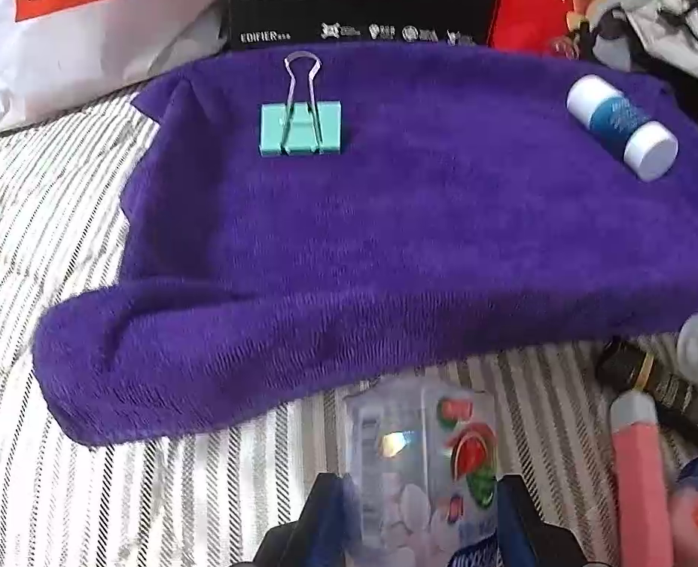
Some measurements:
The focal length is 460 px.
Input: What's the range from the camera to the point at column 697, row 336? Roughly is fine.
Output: Depth: 15 cm.
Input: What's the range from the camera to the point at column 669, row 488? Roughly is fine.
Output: Depth: 12 cm.
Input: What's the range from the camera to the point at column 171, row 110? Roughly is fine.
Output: Depth: 22 cm.
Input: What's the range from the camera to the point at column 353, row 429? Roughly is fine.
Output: Depth: 10 cm.
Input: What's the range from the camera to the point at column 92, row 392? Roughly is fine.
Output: Depth: 12 cm.
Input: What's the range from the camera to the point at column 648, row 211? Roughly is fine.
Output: Depth: 22 cm.
